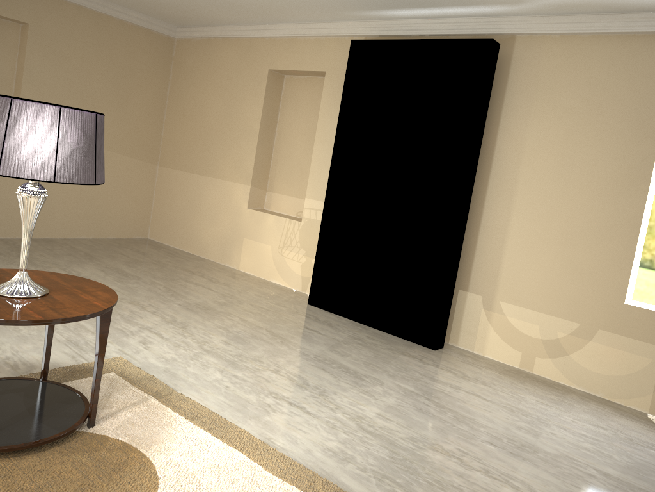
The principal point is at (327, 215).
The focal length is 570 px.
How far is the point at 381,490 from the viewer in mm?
2078

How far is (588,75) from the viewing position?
3.63 meters

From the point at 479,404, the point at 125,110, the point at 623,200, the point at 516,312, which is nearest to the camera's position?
the point at 479,404

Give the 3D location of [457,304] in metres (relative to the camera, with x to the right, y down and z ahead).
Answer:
(0.95, 0.65, 4.12)

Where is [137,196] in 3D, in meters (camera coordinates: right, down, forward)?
(-2.09, -0.21, 6.21)

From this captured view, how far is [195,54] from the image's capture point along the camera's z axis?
19.7 feet

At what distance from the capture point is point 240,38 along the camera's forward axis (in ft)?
18.4

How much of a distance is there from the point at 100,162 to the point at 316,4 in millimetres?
2916

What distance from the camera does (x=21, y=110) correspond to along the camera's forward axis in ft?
5.91

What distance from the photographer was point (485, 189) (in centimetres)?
402

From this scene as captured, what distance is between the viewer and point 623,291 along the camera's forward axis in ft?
11.4

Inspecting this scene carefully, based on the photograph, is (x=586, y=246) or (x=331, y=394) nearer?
(x=331, y=394)

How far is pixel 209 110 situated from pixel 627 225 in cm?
404

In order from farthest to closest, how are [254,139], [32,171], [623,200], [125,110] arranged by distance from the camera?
[125,110], [254,139], [623,200], [32,171]

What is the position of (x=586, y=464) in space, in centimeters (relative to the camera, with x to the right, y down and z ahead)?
(117, 113, 256)

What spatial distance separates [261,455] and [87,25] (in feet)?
15.6

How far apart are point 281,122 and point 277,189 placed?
0.66 m

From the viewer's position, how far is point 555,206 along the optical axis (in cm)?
373

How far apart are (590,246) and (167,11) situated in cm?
437

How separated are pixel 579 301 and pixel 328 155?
230 cm

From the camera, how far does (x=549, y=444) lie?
2718 mm

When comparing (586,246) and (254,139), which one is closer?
(586,246)

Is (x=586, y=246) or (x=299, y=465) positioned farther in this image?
(x=586, y=246)
